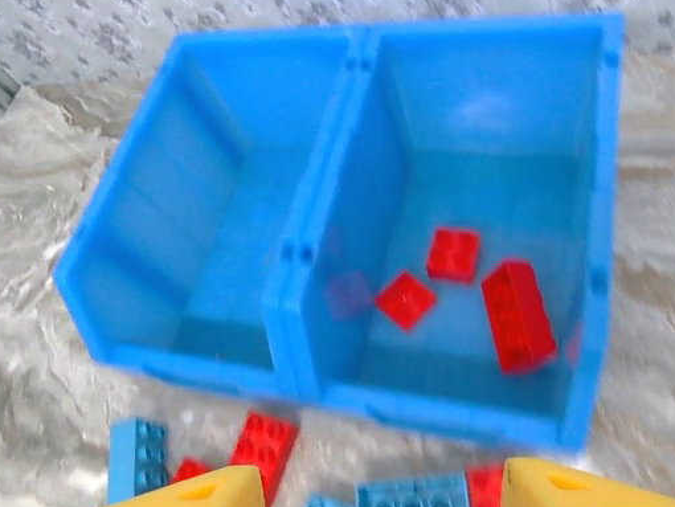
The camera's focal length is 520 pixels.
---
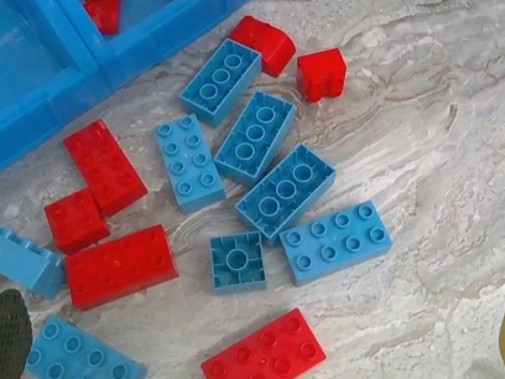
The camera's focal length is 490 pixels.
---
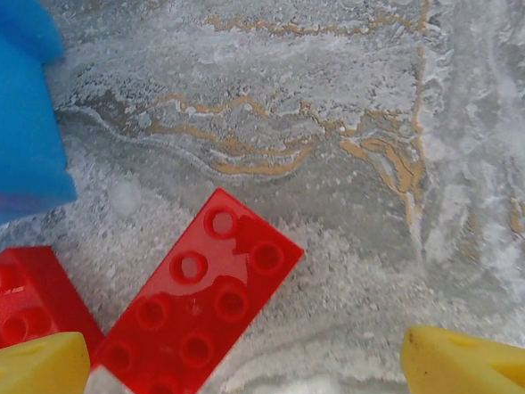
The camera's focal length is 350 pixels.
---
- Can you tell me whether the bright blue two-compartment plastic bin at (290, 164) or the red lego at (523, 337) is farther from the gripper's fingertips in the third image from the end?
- the bright blue two-compartment plastic bin
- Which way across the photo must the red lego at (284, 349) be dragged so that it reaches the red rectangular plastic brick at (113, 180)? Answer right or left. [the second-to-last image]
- left
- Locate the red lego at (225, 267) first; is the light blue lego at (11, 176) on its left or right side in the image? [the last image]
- left
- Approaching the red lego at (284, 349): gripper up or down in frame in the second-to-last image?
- down
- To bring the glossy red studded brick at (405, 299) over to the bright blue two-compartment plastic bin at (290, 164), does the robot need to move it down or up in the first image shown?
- up
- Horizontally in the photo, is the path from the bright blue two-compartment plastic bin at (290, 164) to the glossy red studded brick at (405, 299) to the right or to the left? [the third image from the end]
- right
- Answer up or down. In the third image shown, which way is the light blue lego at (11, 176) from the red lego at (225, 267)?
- up
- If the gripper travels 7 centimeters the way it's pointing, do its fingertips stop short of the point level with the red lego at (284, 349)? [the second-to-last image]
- yes
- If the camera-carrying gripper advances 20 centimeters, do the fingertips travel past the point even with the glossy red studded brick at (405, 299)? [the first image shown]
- no
